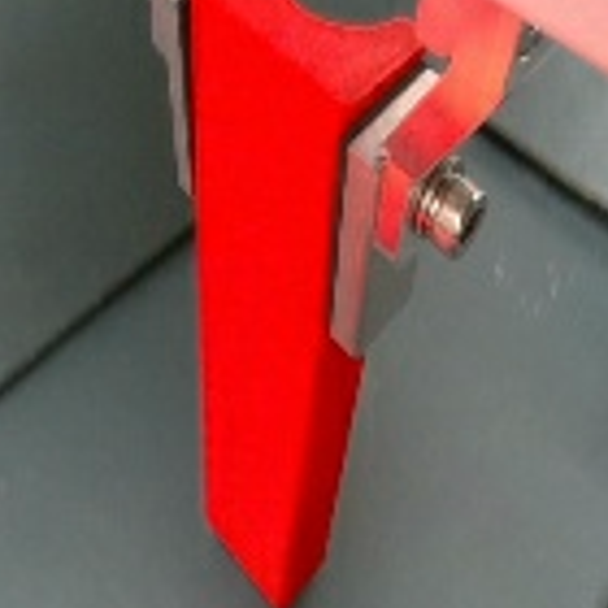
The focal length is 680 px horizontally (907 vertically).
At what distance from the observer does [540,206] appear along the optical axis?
13.48 inches

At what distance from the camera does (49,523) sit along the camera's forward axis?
9.59 inches

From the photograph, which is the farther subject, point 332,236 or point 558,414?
point 558,414

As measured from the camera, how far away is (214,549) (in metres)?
0.243

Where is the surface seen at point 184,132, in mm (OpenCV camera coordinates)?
(-26, -28, 148)

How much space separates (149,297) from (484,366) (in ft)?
0.482

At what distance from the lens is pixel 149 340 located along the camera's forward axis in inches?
11.37

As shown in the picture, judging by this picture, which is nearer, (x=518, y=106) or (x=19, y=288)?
(x=19, y=288)

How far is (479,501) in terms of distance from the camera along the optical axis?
10.21 inches

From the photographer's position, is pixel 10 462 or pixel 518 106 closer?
pixel 10 462

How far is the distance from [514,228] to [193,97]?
228 mm

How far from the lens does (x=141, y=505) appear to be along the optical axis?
25.0 cm

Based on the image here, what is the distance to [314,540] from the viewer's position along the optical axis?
21.0 centimetres

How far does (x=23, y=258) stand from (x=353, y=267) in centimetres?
19.0

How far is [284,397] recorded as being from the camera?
161 mm

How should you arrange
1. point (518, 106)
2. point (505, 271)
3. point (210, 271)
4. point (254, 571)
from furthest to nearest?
point (518, 106)
point (505, 271)
point (254, 571)
point (210, 271)

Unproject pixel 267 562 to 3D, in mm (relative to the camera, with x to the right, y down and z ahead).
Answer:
(-12, 62, 211)

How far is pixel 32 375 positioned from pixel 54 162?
6.7 centimetres

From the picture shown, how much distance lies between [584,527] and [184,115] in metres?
0.195

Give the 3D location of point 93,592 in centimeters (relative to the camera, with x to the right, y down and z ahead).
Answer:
(-7.5, 7.7, 23.2)

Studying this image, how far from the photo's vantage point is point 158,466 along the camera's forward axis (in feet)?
0.848

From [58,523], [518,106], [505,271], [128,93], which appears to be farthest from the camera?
[518,106]

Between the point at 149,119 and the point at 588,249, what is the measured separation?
0.684 ft
